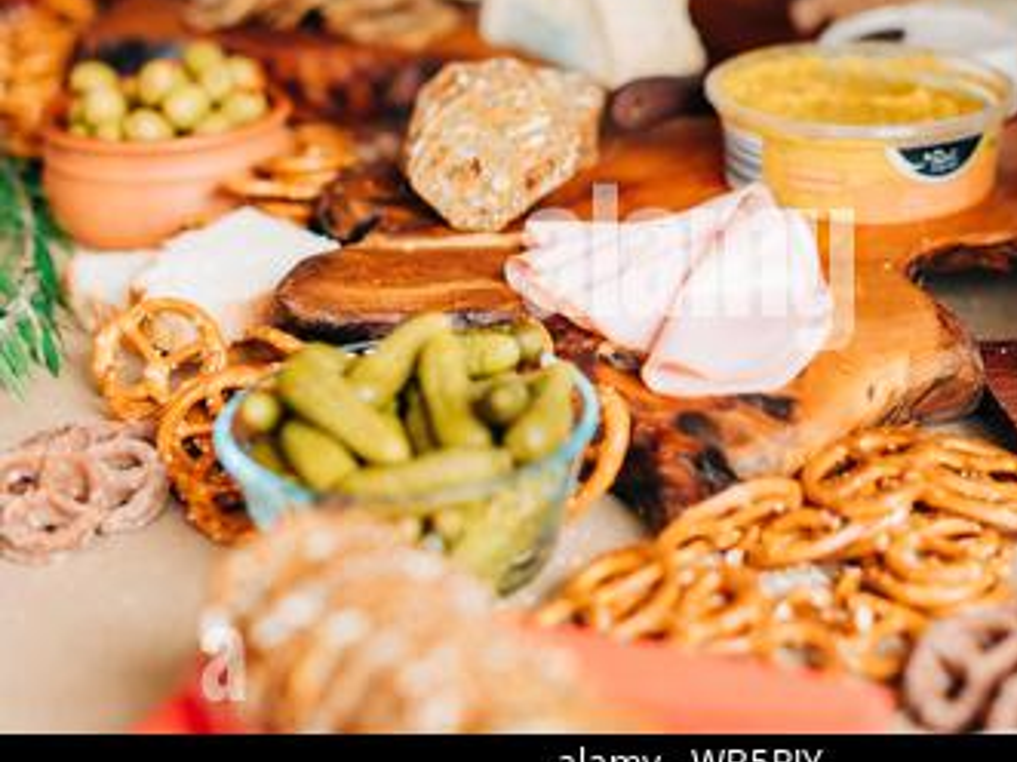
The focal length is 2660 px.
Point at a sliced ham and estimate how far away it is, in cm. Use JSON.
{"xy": [689, 290], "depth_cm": 97.2}
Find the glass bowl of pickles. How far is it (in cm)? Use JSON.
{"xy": [422, 440], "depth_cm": 87.8}
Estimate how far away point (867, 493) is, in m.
0.919
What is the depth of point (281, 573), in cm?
79.5
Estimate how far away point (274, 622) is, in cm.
77.9
